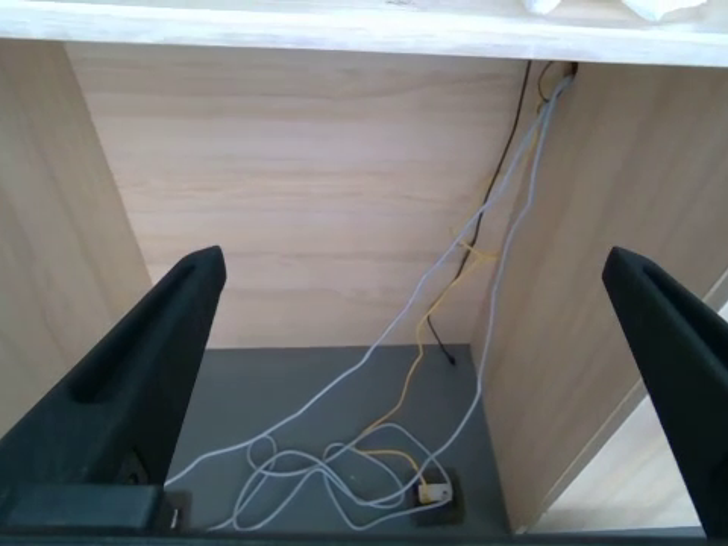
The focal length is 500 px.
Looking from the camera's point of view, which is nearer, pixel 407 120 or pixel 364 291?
pixel 407 120

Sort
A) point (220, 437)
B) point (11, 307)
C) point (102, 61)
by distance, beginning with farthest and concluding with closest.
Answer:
point (220, 437)
point (102, 61)
point (11, 307)

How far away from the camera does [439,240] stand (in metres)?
1.039

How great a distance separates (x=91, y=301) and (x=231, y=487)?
481mm

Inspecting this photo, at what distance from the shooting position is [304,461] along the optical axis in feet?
3.518

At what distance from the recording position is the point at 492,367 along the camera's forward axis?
1.113 m

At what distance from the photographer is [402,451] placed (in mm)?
1091

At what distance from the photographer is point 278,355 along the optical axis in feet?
4.070

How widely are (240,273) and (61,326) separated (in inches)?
15.74

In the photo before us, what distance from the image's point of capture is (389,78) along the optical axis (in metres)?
0.804

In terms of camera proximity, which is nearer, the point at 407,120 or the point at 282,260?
the point at 407,120

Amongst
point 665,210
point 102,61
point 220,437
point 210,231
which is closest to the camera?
point 665,210

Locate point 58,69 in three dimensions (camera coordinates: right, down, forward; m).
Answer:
(-0.436, -0.291, 0.749)

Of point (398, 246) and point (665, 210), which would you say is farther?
point (398, 246)

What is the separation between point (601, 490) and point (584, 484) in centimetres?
4.2

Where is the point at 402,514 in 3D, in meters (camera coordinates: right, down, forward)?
(0.079, 0.488, 1.011)

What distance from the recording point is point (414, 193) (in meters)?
0.957

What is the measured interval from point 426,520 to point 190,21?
3.331 feet

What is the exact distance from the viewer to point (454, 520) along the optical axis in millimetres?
1023

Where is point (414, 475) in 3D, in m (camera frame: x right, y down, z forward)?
(0.107, 0.421, 1.042)

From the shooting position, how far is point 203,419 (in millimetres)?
1122

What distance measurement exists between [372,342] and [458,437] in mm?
308

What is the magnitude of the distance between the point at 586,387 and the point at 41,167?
0.805 metres
